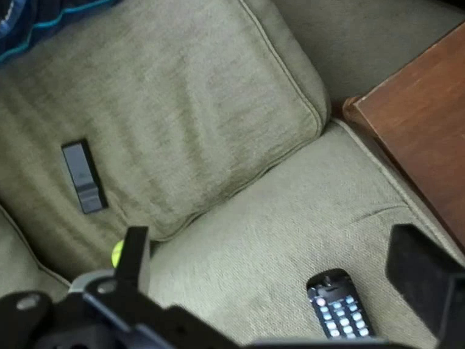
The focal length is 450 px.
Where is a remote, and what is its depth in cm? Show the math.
Location: (339, 309)
Opposite edges: (316, 316), (359, 299)
Span in pixels = √((359 - 316)² + (316 - 299)²) = 46 px
Real span ≈ 4.8 cm
Distance from the camera = focal length × real span / span in pixels = 450 × 4.8 / 46 = 47.0 cm
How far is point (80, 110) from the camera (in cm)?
76.7
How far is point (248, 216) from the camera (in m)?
0.645
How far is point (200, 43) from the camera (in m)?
0.717
